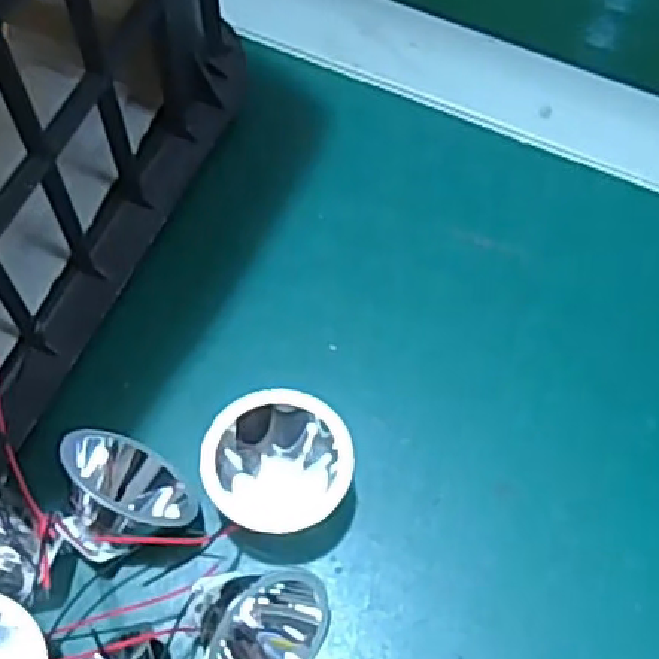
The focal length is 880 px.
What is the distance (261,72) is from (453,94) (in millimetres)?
74

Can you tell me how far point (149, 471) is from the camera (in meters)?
0.275

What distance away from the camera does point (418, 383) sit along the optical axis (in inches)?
12.00

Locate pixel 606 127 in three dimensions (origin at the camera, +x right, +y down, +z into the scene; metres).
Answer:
(0.105, -0.074, 0.356)

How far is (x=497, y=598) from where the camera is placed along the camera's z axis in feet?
0.881

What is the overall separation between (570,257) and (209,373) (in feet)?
0.450

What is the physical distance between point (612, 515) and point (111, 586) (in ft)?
0.540

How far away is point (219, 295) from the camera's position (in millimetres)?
318

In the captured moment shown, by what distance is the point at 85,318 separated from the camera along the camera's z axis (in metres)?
0.304

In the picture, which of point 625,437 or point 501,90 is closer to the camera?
point 625,437

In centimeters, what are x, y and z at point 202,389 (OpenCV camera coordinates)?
(-4.3, 2.2, 30.0)

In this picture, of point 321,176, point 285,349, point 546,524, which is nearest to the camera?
point 546,524

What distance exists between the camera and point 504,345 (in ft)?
1.024

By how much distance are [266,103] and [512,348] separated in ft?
0.437

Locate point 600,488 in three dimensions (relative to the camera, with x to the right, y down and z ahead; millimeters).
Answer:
(90, 53, 286)

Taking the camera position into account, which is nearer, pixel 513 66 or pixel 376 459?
pixel 376 459

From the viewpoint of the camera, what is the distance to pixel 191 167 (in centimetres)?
33.5

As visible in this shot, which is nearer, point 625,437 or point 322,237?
point 625,437

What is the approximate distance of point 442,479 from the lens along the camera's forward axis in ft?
0.945

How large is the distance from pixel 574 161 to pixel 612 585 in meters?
0.162

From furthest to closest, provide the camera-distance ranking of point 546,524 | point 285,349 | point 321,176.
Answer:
point 321,176
point 285,349
point 546,524

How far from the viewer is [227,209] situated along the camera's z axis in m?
0.333

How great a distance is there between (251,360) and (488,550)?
10.4cm
